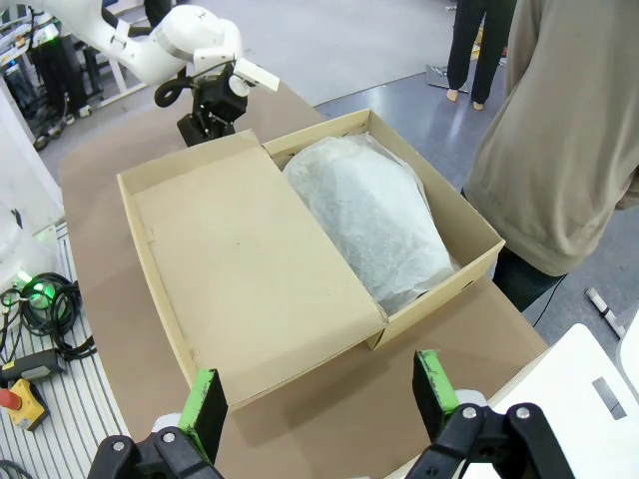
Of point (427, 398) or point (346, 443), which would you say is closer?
point (427, 398)

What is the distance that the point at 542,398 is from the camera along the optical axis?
1.046ft

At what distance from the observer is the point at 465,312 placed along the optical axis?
0.479 meters

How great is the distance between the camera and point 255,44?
249.0 centimetres

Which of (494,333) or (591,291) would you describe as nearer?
(494,333)

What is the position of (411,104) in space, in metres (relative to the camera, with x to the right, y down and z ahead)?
(0.592, -0.890, 2.038)

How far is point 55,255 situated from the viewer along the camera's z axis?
2.682 ft

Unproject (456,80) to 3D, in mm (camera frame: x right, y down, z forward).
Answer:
(825, -988, 1843)

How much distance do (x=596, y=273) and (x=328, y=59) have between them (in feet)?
6.725

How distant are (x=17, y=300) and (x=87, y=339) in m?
0.254

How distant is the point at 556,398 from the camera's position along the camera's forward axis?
318mm

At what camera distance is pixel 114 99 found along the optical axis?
2269 mm

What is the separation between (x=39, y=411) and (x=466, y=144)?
210.0cm

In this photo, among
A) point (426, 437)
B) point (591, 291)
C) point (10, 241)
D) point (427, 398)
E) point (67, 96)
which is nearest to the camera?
point (427, 398)

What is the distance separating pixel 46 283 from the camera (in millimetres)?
726

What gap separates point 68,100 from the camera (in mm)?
2143

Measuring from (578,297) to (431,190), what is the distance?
3.566 feet
